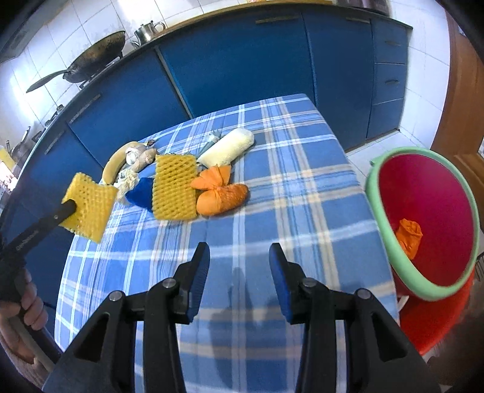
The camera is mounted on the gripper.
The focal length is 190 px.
How far should the blue rag at (141, 192) move left/right, up/down and forward/back, in the camera's frame, to reach where the white foam roll at (227, 148) is? Roughly is fine. right 0.11 meters, up 0.06 meters, forward 0.04 meters
Compared to the orange knotted bag at (221, 193), does the blue rag lie to the left or the right in this wrist-camera image? left
